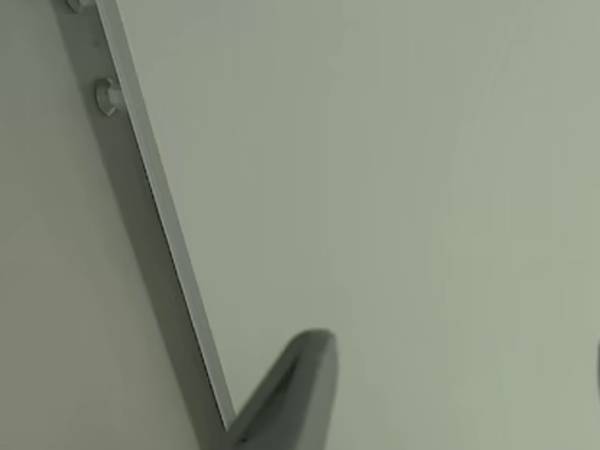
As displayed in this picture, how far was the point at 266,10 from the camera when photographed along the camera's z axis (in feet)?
2.150

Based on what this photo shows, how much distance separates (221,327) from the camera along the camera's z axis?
83.8cm

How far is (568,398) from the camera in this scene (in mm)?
726

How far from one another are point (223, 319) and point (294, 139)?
0.804ft

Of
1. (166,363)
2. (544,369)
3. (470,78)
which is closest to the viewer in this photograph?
(470,78)

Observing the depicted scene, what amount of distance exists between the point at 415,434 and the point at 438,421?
3.7cm

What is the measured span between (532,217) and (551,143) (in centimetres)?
7.5

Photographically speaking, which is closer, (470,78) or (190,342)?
(470,78)

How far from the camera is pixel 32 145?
72.3 cm

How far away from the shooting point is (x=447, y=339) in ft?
2.441

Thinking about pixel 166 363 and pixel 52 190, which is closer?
pixel 52 190

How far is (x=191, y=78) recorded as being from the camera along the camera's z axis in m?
0.711

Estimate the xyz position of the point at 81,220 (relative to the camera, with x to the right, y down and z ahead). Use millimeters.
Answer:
(-218, -2, 782)

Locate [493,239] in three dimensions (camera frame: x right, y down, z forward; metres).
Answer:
(0.189, 0.012, 0.674)

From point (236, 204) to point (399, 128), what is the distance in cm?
19.5

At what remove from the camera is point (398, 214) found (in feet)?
2.293

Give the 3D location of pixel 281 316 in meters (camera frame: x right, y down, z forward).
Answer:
(-0.019, 0.102, 0.802)

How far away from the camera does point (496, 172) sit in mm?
644

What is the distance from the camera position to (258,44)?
67.2 cm

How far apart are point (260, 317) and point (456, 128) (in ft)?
1.046

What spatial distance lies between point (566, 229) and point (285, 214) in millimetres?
283

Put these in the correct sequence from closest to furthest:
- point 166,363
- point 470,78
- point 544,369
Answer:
point 470,78 → point 544,369 → point 166,363
